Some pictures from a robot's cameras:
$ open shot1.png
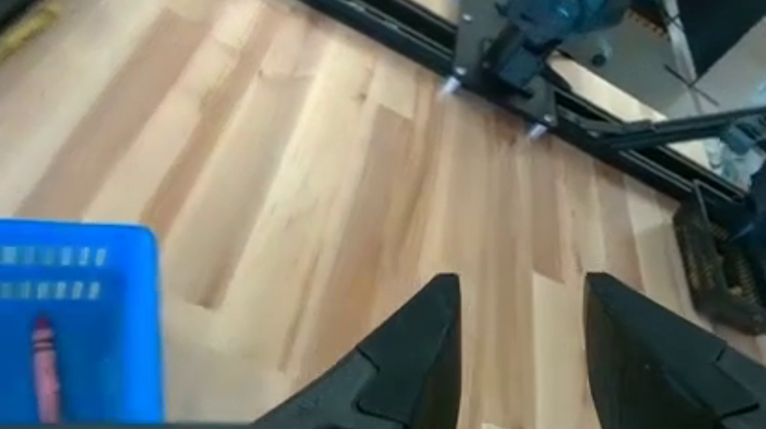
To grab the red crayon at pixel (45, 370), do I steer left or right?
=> My answer: left.
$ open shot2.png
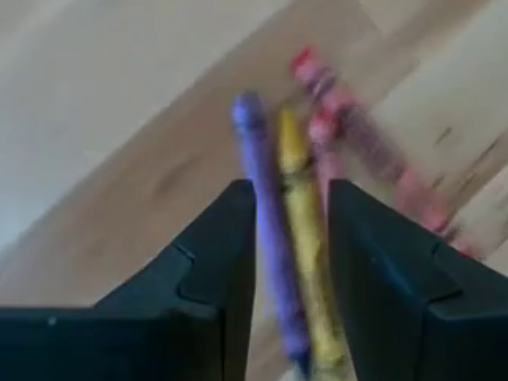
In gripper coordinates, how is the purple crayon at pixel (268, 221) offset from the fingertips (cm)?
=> 0.4 cm left, 2.9 cm down and 4.0 cm forward in the hand's frame.
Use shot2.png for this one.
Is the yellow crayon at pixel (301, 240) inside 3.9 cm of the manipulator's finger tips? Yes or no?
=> No.
